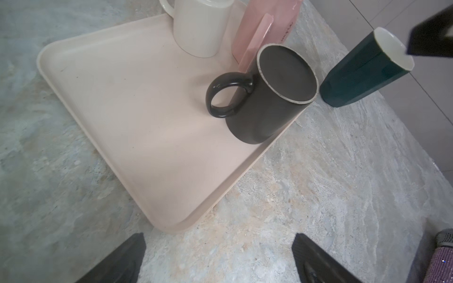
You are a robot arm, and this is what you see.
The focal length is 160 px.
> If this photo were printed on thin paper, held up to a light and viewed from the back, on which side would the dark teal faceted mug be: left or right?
Left
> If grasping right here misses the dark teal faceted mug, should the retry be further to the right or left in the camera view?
Right
